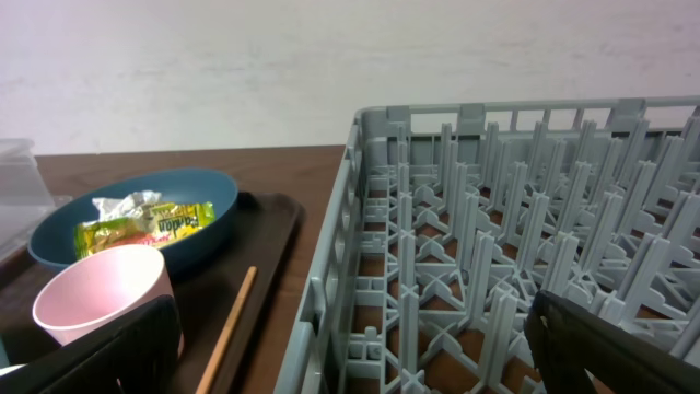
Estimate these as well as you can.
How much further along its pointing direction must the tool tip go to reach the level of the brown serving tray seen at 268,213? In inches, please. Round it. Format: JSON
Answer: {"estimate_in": 13}
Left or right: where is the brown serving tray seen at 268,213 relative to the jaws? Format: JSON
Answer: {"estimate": "left"}
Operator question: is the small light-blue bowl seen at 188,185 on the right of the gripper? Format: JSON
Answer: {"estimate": false}
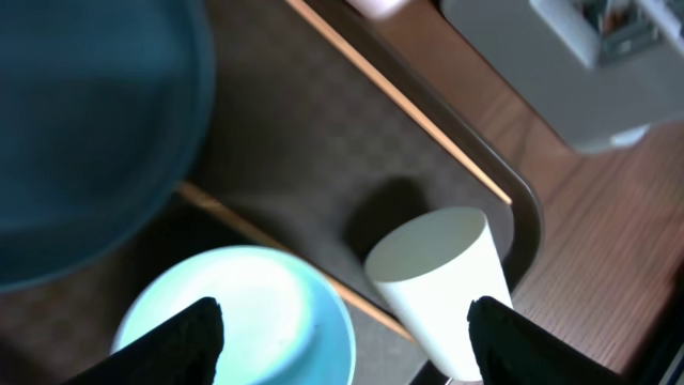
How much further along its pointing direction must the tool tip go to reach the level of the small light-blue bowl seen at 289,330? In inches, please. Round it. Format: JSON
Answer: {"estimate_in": 4}
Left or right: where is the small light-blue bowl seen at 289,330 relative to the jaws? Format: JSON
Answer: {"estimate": "left"}
